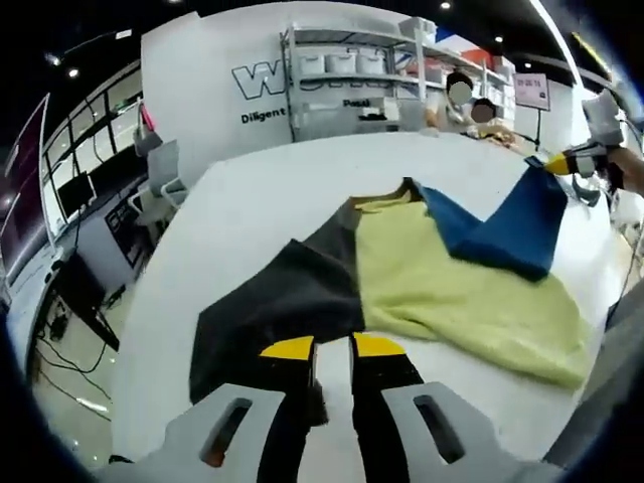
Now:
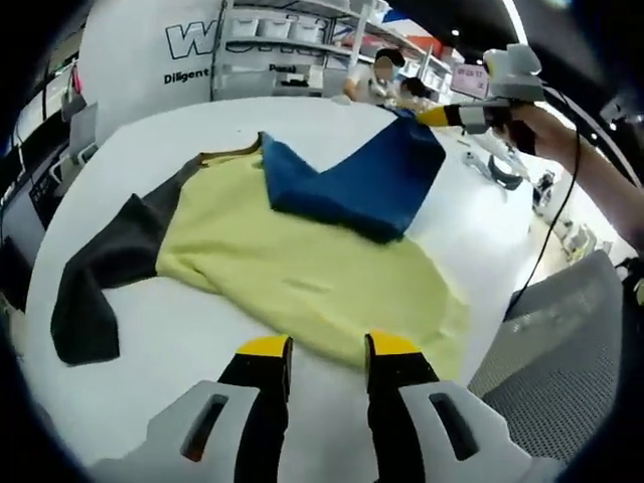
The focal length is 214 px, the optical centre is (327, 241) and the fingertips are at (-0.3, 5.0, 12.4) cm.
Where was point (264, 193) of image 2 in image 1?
[440, 242]
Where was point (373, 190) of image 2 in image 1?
[525, 237]
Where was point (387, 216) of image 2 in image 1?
[539, 260]
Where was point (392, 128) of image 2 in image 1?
[527, 177]
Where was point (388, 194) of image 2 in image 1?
[536, 240]
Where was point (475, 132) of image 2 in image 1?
[585, 176]
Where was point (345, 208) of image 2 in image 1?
[511, 255]
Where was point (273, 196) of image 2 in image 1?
[450, 246]
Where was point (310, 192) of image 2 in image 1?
[481, 242]
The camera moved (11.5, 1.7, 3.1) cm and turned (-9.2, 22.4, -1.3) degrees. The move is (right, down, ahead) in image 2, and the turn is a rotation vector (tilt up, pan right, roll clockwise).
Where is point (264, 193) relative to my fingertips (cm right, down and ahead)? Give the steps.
In image 1: (440, 242)
Lens distortion: too large to triangulate
Depth by eye ≈ 24.3 cm
Right of the camera ≈ -7.5 cm
Down from the camera ≈ -5.7 cm
Offset = (right, down, depth) - fingertips = (-7.5, -5.7, 24.3) - (-0.3, 5.0, 12.4) = (-7.2, -10.7, 11.9) cm
Between the fingers? no
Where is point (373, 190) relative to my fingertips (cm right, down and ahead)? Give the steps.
In image 1: (525, 237)
Lens distortion: too large to triangulate
Depth by eye ≈ 23.6 cm
Right of the camera ≈ 5.3 cm
Down from the camera ≈ -5.8 cm
Offset = (right, down, depth) - fingertips = (5.3, -5.8, 23.6) - (-0.3, 5.0, 12.4) = (5.6, -10.8, 11.2) cm
Between the fingers? no
